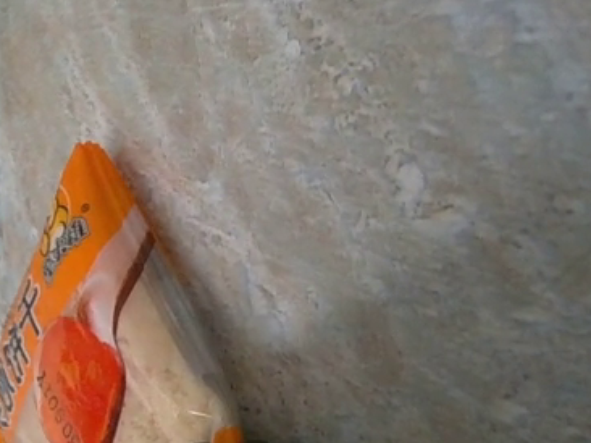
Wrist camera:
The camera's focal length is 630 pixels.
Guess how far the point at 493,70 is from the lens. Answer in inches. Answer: 2.5
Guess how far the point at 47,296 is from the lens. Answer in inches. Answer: 4.3
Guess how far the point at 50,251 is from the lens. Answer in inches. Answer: 4.3
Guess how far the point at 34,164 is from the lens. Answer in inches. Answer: 5.9
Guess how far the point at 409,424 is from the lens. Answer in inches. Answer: 3.1
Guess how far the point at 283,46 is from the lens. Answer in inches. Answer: 3.3
